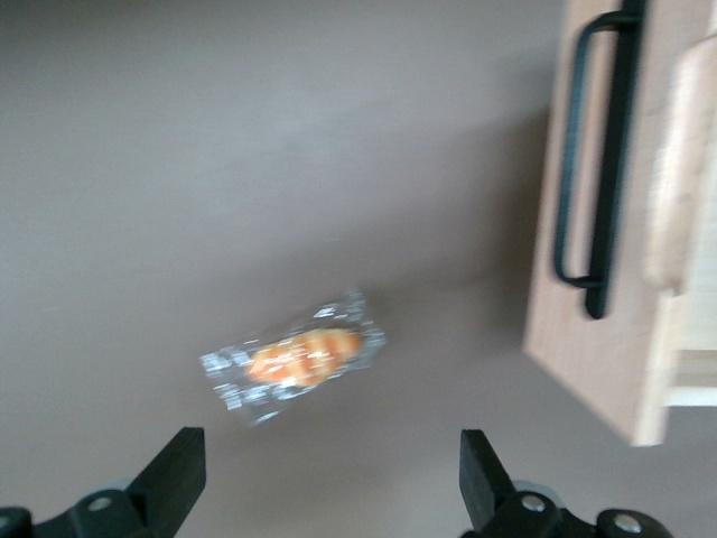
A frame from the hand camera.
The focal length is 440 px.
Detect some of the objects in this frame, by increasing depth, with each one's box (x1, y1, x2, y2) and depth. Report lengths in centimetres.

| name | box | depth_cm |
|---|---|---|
| wooden cabinet | [525, 0, 717, 445] | 26.1 |
| plastic wrapped bread | [201, 291, 385, 424] | 52.5 |

